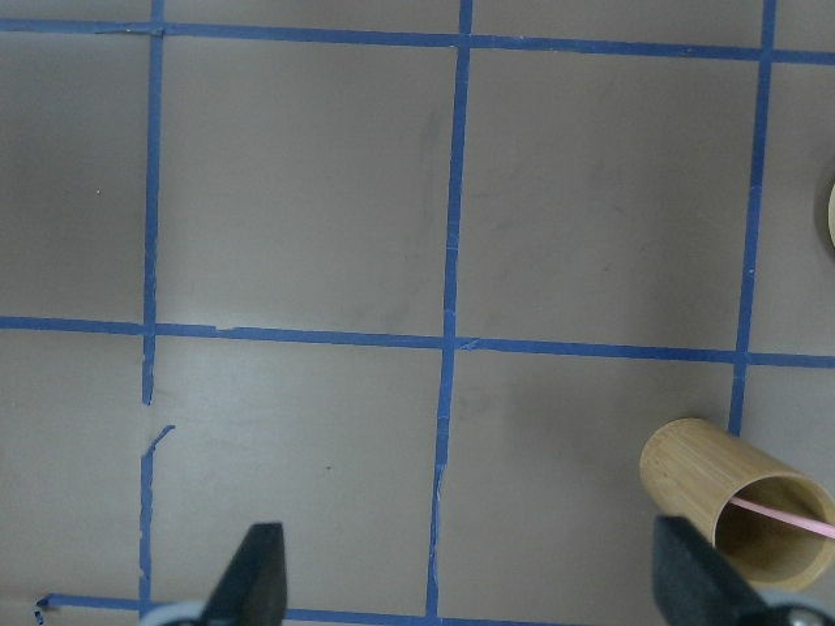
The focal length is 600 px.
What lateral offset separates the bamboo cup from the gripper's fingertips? 178 millimeters right
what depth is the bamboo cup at 416 millimeters
